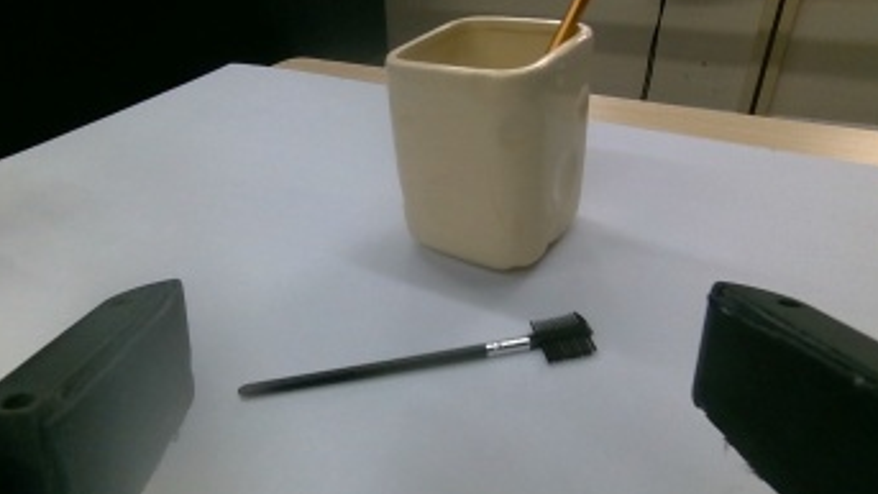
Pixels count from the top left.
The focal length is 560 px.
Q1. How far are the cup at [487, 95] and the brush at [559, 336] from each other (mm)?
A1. 112 mm

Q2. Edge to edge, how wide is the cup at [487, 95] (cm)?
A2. 9.7 cm

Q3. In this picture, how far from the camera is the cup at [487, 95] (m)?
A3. 0.238 m

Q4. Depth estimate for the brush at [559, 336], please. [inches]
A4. 10.0 in

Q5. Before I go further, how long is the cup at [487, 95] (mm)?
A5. 136 mm

